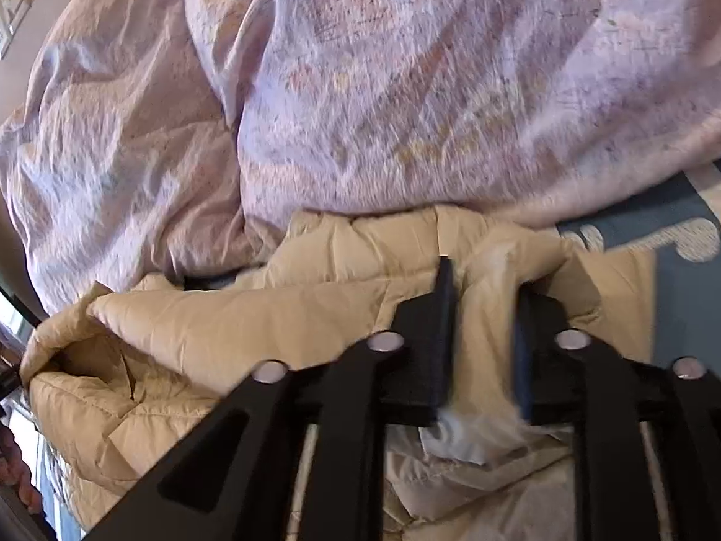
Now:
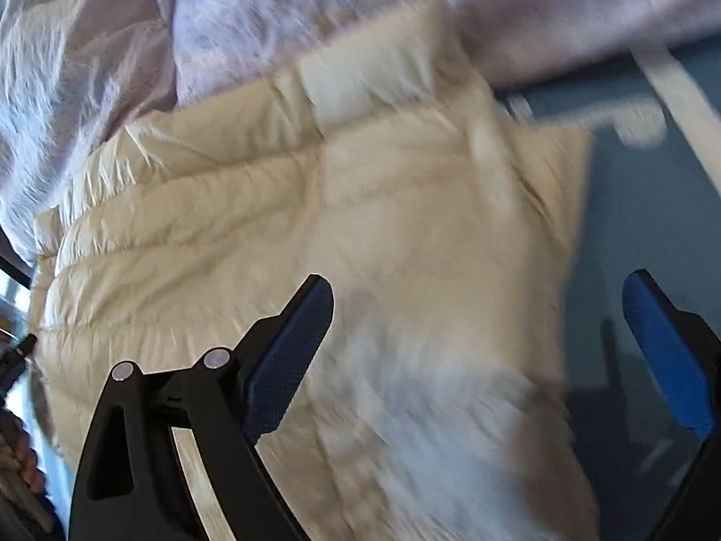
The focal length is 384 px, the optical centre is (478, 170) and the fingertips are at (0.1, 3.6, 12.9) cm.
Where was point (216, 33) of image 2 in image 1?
[290, 151]
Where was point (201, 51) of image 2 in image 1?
[271, 164]
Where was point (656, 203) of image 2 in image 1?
[714, 306]
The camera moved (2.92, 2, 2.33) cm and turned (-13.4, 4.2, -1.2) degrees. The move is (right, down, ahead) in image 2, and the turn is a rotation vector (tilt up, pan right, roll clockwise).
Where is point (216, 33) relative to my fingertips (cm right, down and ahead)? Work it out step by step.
Match in image 1: (290, 151)
Lens distortion: too large to triangulate
Depth by eye ≈ 20.1 cm
Right of the camera ≈ -17.6 cm
Down from the camera ≈ -9.2 cm
Offset = (right, down, depth) − fingertips = (-17.6, -9.2, 20.1) − (0.1, 3.6, 12.9) = (-17.7, -12.8, 7.2) cm
Between the fingers? no
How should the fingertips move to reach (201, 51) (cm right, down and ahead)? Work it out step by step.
Match in image 1: (271, 164)
Lens distortion: too large to triangulate
Depth by eye ≈ 21.6 cm
Right of the camera ≈ -20.3 cm
Down from the camera ≈ -8.8 cm
Offset = (right, down, depth) − fingertips = (-20.3, -8.8, 21.6) − (0.1, 3.6, 12.9) = (-20.4, -12.4, 8.7) cm
Between the fingers? no
